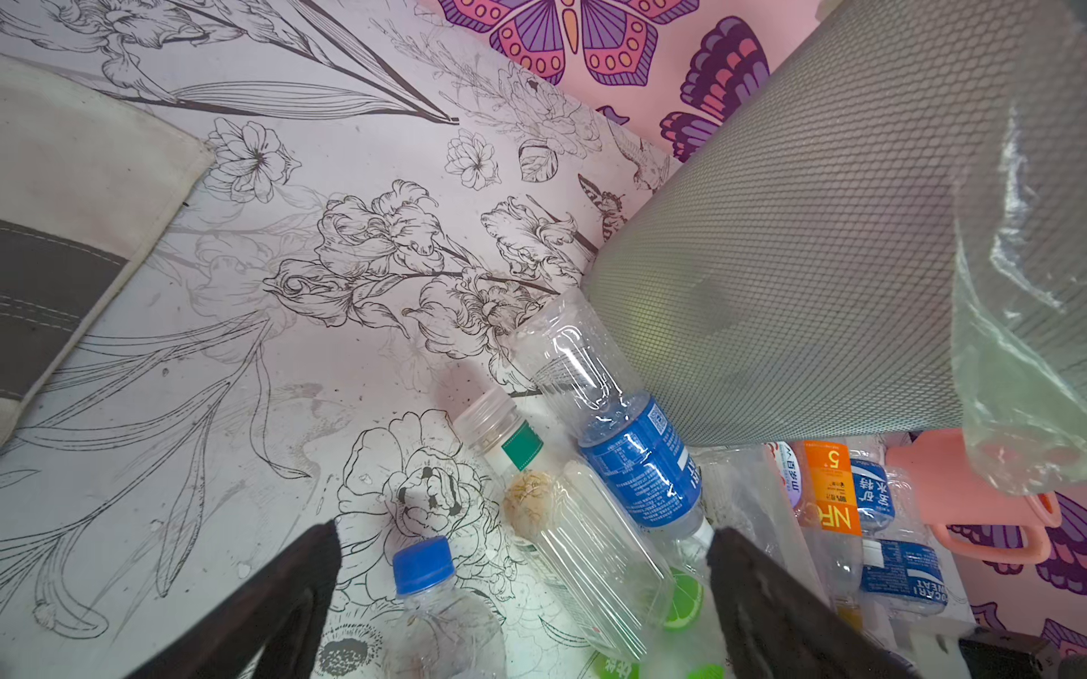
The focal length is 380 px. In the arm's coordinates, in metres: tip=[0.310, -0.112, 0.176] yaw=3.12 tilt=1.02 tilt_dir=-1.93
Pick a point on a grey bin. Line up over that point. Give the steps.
Grey bin: pixel (793, 263)
Spot straight below the gripper: (393, 541)
Error right in the picture: about 0.144 m
Error up in the picture: about 0.118 m
Picture right, in the arm's axes = (cos(yaw), sin(yaw)) = (cos(3.12), sin(3.12)) = (-1.000, 0.022)
Picture up, in the arm's axes = (-sin(yaw), cos(yaw)) = (-0.022, -1.000)
Move = error right * picture right + error up * picture up = 0.144 * (-1.000, 0.022) + 0.118 * (-0.022, -1.000) = (-0.147, -0.115) m
New position = tip + move = (0.310, -0.112) + (-0.147, -0.115) = (0.163, -0.227) m
Distance to move = sqrt((-0.147)^2 + (-0.115)^2) = 0.187 m
Lined up before moving (within 0.02 m)? 0.187 >= 0.02, so no
